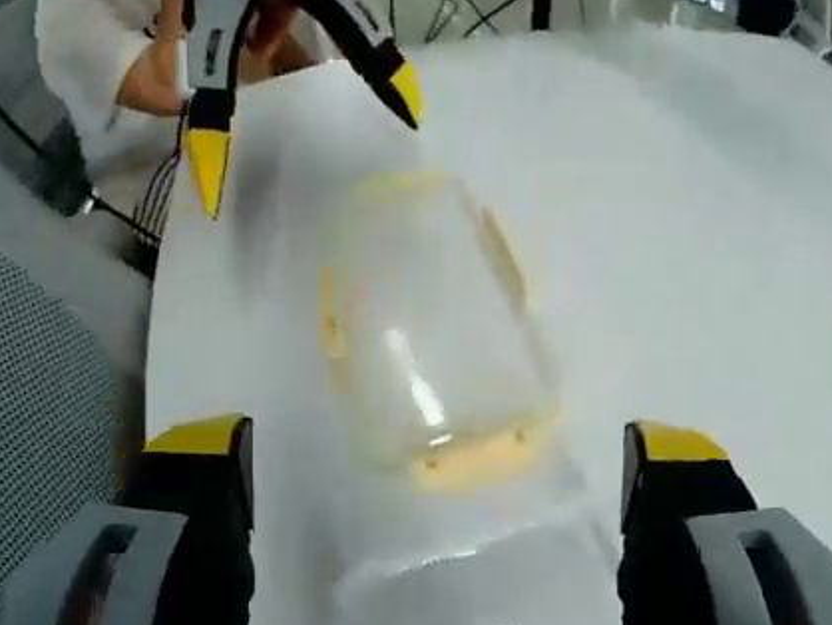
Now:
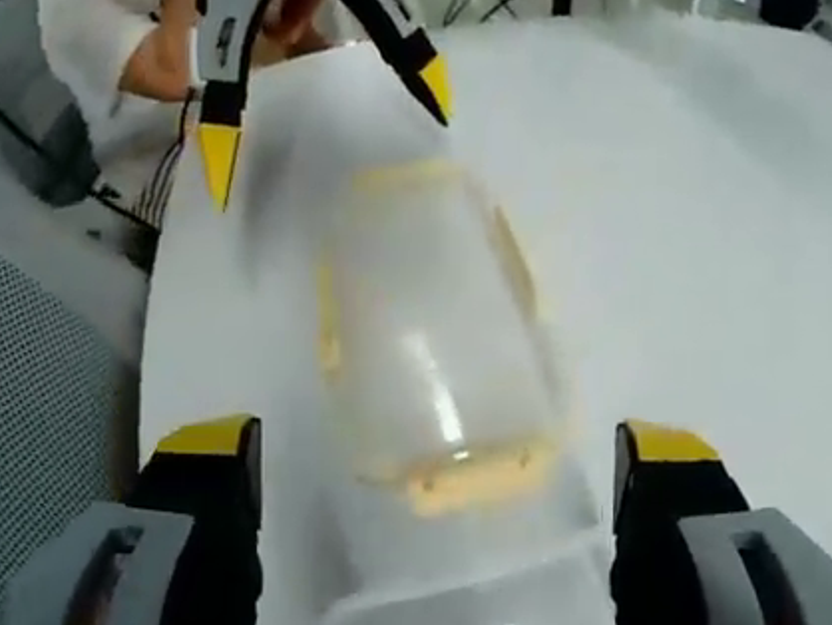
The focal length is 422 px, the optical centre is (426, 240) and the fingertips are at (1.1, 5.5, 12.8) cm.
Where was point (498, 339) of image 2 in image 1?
[488, 329]
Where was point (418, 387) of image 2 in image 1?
[414, 375]
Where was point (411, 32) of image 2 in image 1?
[380, 42]
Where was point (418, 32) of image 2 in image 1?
[387, 42]
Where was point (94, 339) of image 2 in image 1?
[97, 342]
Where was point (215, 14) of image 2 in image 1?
[203, 27]
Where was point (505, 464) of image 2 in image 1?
[502, 440]
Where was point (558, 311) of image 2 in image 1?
[547, 304]
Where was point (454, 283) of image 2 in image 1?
[446, 278]
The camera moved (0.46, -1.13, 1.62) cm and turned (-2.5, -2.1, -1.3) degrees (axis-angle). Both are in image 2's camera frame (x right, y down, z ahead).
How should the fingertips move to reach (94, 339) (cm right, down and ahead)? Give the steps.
Same point in image 1: (97, 342)
Lens distortion: too large to triangulate
Estimated depth ≈ 19.6 cm
Right of the camera ≈ -20.6 cm
Down from the camera ≈ 6.1 cm
Offset = (right, down, depth) − fingertips = (-20.6, 6.1, 19.6) − (1.1, 5.5, 12.8) = (-21.7, 0.6, 6.8) cm
Is that point where the fingertips would close? no
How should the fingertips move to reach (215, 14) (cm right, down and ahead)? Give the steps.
Same point in image 1: (203, 27)
Lens distortion: too large to triangulate
Estimated depth ≈ 17.1 cm
Right of the camera ≈ -10.6 cm
Down from the camera ≈ -11.4 cm
Offset = (right, down, depth) − fingertips = (-10.6, -11.4, 17.1) − (1.1, 5.5, 12.8) = (-11.7, -16.9, 4.3) cm
Is that point where the fingertips would close? no
